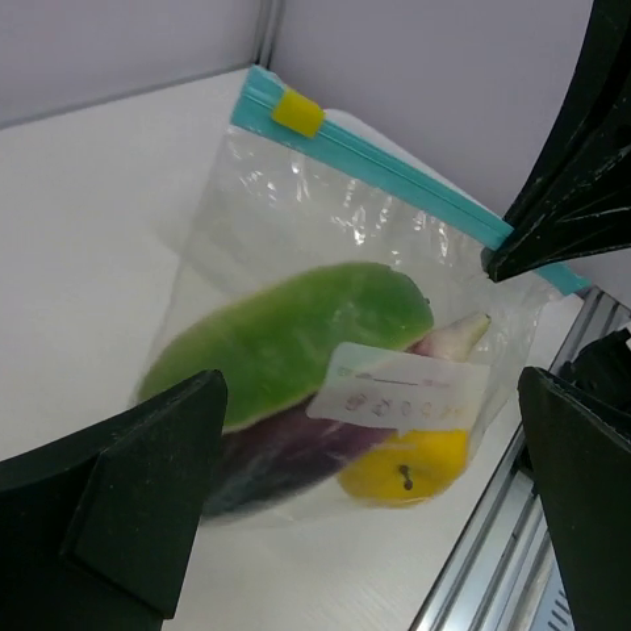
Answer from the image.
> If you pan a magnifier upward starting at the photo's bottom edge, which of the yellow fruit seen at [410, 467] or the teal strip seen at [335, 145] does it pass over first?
the yellow fruit
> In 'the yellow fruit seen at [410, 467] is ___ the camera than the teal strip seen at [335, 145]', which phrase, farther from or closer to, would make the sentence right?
farther from
